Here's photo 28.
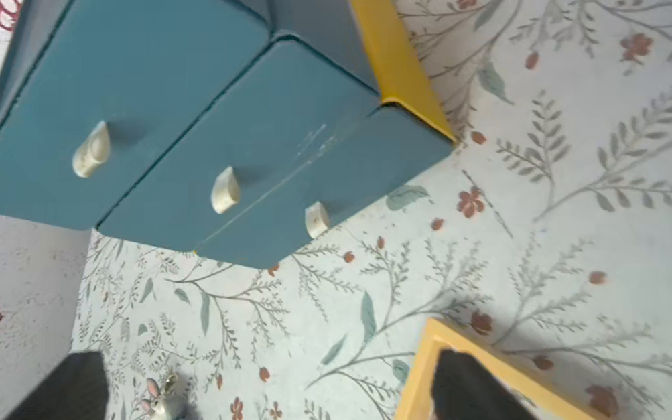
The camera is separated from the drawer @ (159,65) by 181 mm.
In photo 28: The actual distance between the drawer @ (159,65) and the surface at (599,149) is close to 215 mm.
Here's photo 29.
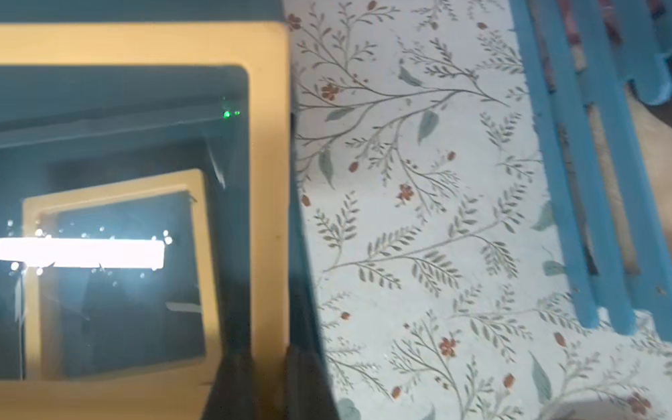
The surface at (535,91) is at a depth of 416 mm.
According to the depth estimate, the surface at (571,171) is 394 mm from the camera.
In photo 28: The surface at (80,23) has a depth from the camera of 153 mm.
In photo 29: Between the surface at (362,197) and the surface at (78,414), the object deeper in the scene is the surface at (362,197).
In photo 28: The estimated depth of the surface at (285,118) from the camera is 227 mm.
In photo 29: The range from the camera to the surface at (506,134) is 418 mm.
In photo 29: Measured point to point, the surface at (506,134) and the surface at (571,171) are 55 mm apart.
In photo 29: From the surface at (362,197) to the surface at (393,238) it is 40 mm.
